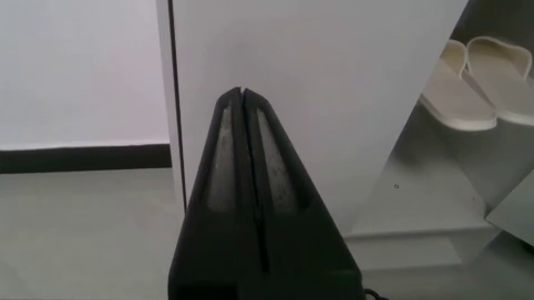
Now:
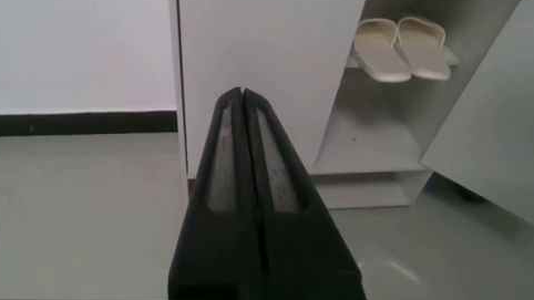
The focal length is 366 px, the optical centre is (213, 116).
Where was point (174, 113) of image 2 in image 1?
[168, 146]
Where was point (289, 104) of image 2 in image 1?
[326, 162]
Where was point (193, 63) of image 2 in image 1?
[190, 117]
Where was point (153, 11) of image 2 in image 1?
[140, 27]
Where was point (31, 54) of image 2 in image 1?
out of view
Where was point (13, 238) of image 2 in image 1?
out of view
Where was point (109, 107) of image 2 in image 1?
[90, 141]
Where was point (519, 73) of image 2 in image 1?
out of view
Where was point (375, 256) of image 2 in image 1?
out of view
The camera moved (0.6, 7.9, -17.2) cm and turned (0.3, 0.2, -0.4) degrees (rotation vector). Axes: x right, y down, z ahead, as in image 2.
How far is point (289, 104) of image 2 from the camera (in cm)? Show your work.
In image 1: (326, 162)
Lens distortion: small
Corrected for the turn = (326, 162) rotated by (-0.3, -0.2, 0.4) degrees = (324, 165)
Shift in y = 165 - 104 = 61 px
Pixels from centre = 165 - 116 = 49 px
Depth = (focal length * move down - pixels from centre * move ahead) / shift = (366 * 7.9 - 49 * (-17.2)) / 61 = (2891.4 - (-842.8)) / 61 = 3734.2 / 61 = 61.2 cm
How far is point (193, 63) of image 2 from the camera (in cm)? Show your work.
In image 1: (190, 117)
Lens distortion: small
Corrected for the turn = (190, 117) rotated by (-0.3, -0.2, 0.4) degrees = (189, 119)
Shift in y = 119 - 63 = 56 px
Pixels from centre = 119 - 116 = 3 px
Depth = (focal length * move down - pixels from centre * move ahead) / shift = (366 * 7.9 - 3 * (-17.2)) / 56 = (2891.4 - (-51.6)) / 56 = 2943 / 56 = 52.6 cm
